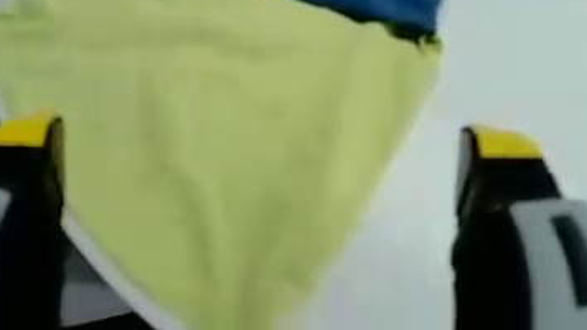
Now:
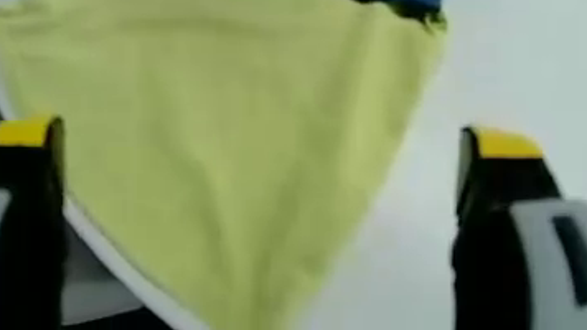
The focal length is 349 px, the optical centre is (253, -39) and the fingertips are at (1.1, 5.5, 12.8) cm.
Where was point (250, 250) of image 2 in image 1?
[238, 258]
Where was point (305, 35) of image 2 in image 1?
[300, 51]
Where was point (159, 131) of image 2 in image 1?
[150, 139]
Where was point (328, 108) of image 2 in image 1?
[321, 123]
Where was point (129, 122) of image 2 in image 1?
[122, 131]
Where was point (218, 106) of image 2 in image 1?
[211, 118]
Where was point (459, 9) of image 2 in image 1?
[455, 30]
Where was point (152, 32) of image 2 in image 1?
[147, 41]
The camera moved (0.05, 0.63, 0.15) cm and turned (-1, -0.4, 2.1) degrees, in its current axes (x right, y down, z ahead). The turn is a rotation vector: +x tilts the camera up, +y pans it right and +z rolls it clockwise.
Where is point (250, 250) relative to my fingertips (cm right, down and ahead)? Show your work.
Same point in image 1: (238, 258)
Lens distortion: too large to triangulate
Depth ≈ 12.8 cm
Right of the camera ≈ -0.1 cm
Down from the camera ≈ 14.2 cm
Offset = (right, down, depth) − fingertips = (-0.1, 14.2, 12.8) − (1.1, 5.5, 12.8) = (-1.2, 8.7, 0.0) cm
Would closing now pinch that exact spot? no
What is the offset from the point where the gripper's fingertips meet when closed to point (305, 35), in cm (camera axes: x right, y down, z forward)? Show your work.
Same point in image 1: (300, 51)
Lens distortion: small
Without the rotation = (300, 51) rotated by (1, 0.4, -2.1) degrees = (305, 43)
Disparity in y = 43 − 35 = 8 px, too small to triangulate
Depth ≈ 22.7 cm
Right of the camera = (x − centre x) × depth ÷ focal length = (305 − 253) × 22.7 ÷ 349 = 3.4 cm
Down from the camera = (y − centre y) × depth ÷ focal length = (35 − (-39)) × 22.7 ÷ 349 = 4.8 cm
Offset = (right, down, depth) − fingertips = (3.4, 4.8, 22.7) − (1.1, 5.5, 12.8) = (2.3, -0.7, 9.9) cm
Would closing now pinch that exact spot? no
